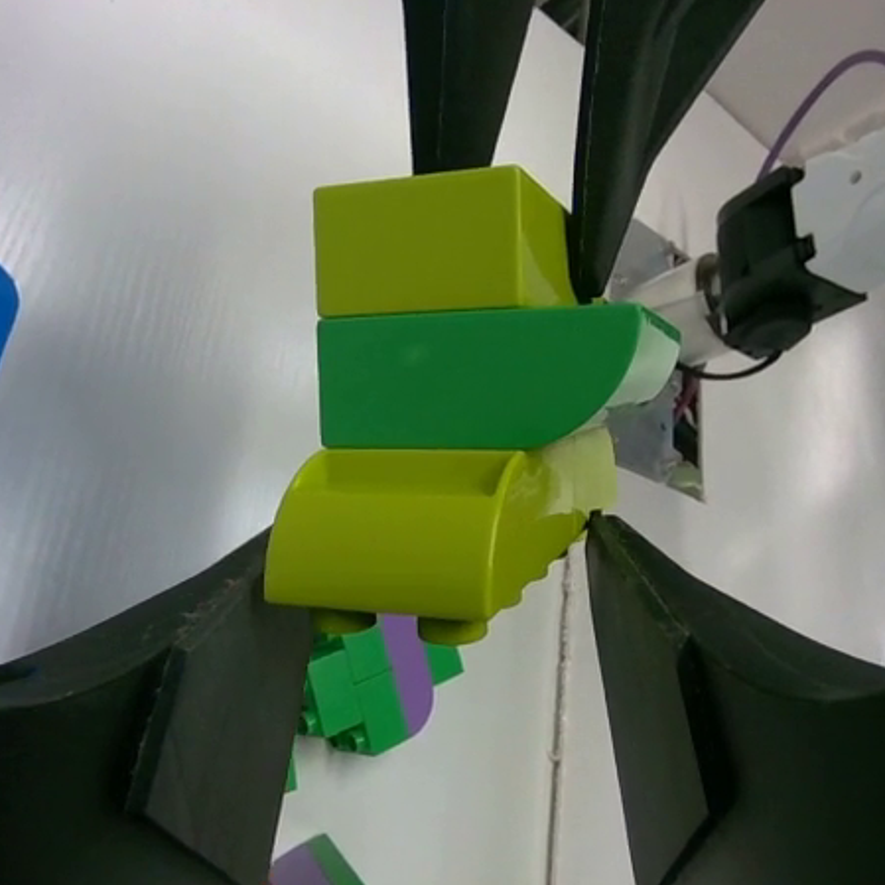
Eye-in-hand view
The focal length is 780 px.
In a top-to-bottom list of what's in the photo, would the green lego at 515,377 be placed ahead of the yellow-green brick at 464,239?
no

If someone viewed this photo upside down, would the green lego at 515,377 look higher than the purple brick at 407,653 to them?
no

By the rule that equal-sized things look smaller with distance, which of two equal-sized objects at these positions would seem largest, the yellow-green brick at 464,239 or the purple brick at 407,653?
the yellow-green brick

